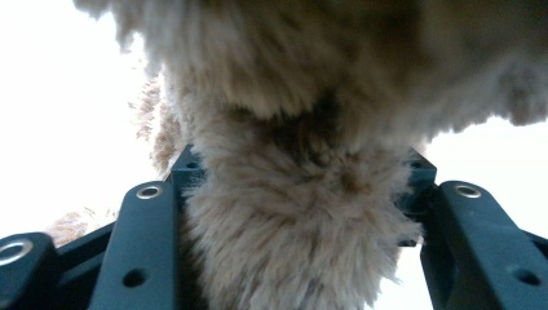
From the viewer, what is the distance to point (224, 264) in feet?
0.212

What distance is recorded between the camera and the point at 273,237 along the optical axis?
2.64 inches

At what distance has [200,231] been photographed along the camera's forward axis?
0.069m

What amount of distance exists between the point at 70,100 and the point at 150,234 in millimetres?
227

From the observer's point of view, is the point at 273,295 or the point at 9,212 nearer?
the point at 273,295

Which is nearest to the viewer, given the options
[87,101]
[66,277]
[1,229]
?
[66,277]

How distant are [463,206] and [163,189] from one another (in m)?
0.077

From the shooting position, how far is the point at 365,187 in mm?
72

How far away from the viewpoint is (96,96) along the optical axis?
232mm

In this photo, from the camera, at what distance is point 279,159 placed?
0.073 metres

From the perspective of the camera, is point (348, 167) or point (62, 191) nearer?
point (348, 167)

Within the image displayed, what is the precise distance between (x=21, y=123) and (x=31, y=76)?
2.41 inches

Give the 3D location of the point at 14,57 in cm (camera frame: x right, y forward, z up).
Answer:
(-24.2, 26.0, 9.1)

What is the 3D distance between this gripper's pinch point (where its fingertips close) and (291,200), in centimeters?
4.1

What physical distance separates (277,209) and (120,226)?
3.6 cm

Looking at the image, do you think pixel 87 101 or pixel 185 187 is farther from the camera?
pixel 87 101

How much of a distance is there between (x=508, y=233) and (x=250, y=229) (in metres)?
0.057

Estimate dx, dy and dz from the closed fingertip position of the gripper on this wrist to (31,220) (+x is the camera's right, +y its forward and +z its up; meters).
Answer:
(-0.146, 0.055, -0.043)

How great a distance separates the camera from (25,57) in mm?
261

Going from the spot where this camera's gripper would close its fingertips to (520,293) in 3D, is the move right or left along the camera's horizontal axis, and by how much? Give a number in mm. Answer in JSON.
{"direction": "right", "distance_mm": 37}

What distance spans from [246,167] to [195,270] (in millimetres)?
27

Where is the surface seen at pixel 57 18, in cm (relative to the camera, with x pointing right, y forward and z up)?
(-24.3, 31.2, 15.3)

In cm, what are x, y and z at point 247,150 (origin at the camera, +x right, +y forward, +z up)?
(-0.7, 7.5, 0.1)

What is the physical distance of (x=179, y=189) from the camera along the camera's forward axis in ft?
0.259

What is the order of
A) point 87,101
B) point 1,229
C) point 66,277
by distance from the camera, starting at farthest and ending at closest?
point 87,101 → point 1,229 → point 66,277

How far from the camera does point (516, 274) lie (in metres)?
0.053

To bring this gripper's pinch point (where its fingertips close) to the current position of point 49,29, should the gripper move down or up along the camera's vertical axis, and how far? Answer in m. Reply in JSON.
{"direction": "up", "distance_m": 0.130}
